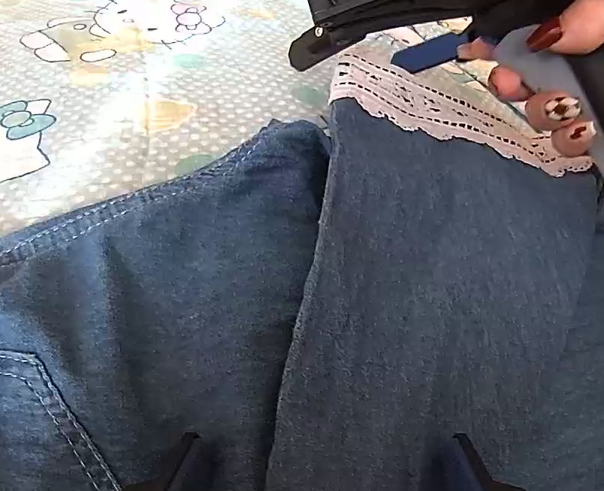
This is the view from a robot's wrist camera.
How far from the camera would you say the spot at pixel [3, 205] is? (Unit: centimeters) around 16.2 cm
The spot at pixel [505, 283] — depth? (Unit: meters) around 0.180 m
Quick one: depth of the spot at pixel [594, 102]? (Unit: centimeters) around 15.1 cm
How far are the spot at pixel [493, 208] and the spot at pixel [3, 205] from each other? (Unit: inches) around 8.6 in
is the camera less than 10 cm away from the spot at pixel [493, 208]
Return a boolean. false
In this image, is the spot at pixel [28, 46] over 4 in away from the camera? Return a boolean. true
